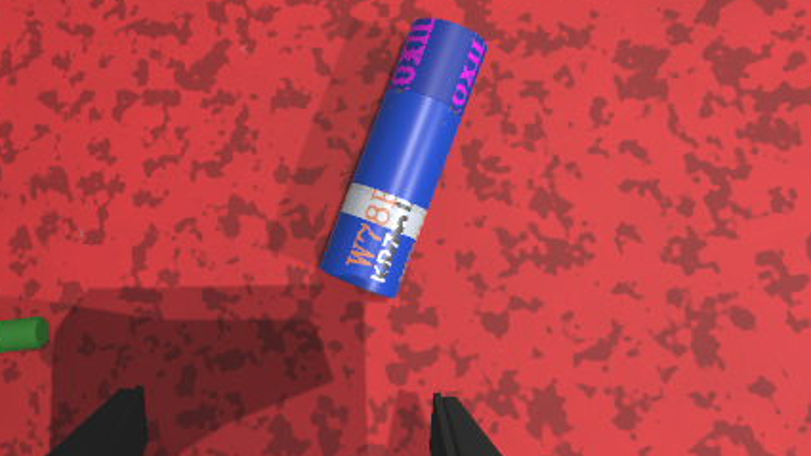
(1) How far up or down in the gripper frame must the TCP shift to be aligned with the battery located at (405,157)?
A. 5 centimeters down B. 5 centimeters up
Solution: B.
(2) The spot at (771,86) within 8 centimeters of the fingers' ends?
A. Yes B. No
Solution: B.
(3) Verify: TCP axis passes within 3 centimeters of the spot at (367,107).
A. No B. Yes
Solution: A.
